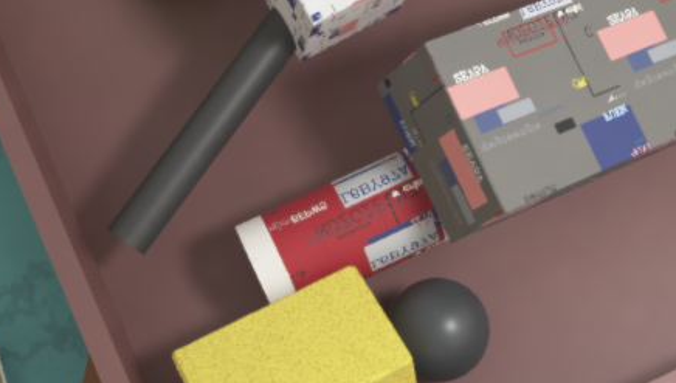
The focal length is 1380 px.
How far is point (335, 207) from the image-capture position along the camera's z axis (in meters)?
0.744

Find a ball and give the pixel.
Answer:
(441, 327)

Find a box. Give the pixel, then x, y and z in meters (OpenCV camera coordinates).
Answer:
[552,96], at (0.109, -0.048, 0.698)

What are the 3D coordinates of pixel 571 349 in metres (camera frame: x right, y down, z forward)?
(0.130, 0.088, 0.771)

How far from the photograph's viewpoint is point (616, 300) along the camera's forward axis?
0.777m

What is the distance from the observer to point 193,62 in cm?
83.2

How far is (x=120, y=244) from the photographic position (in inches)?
31.61

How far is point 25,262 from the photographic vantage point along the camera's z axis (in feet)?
2.647

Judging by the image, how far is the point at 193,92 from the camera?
827 mm

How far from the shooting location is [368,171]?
2.483ft

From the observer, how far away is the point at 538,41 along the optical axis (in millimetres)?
704

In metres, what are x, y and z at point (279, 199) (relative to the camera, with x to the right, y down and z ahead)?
(-0.034, 0.005, 0.805)
